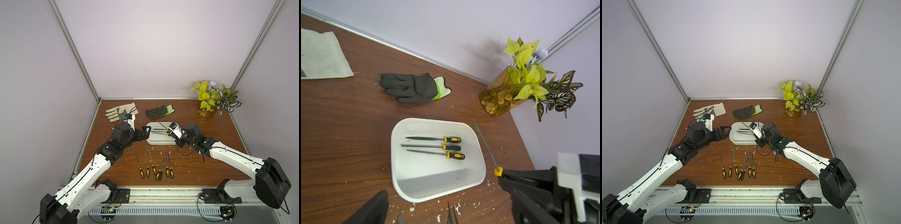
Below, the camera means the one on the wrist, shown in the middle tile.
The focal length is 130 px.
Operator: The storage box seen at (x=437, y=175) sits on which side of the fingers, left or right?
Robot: left
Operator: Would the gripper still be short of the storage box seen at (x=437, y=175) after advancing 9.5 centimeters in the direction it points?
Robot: yep
